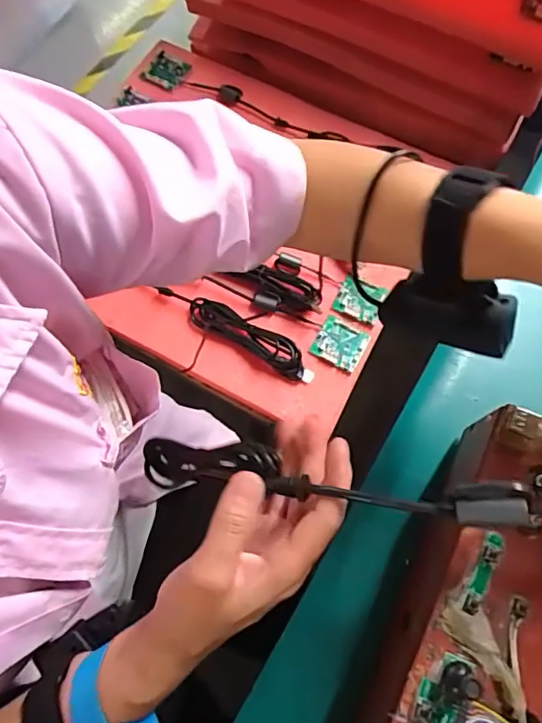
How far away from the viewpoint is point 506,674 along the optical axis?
23.5 cm

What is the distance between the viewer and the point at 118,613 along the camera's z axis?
330 millimetres

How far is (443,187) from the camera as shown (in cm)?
25.5

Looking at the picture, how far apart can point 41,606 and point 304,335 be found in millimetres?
436

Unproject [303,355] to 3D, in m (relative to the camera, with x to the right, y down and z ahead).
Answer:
(0.039, -0.007, 0.635)

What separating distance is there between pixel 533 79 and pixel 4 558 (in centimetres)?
73.8

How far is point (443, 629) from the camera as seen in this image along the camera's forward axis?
24.3 centimetres

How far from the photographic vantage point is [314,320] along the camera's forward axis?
25.72 inches

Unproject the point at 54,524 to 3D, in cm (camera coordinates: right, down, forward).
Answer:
(-11.3, 8.6, 27.3)

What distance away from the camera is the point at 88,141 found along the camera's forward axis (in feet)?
0.759

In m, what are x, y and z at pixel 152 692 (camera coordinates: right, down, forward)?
(-0.057, 0.159, 0.250)

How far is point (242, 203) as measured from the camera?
27.9 centimetres

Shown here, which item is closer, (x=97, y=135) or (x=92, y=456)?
(x=97, y=135)

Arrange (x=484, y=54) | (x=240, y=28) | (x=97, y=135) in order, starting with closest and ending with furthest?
(x=97, y=135), (x=484, y=54), (x=240, y=28)

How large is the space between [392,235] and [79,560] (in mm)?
249

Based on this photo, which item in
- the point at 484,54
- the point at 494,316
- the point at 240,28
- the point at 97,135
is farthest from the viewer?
the point at 240,28

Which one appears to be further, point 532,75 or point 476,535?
point 532,75

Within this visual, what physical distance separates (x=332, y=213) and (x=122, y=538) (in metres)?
0.326

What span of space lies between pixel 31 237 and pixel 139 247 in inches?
2.23

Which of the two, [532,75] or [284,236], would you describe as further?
[532,75]

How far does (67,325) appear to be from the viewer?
0.277 meters

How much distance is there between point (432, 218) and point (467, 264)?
0.095 ft

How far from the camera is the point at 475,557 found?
0.829 ft
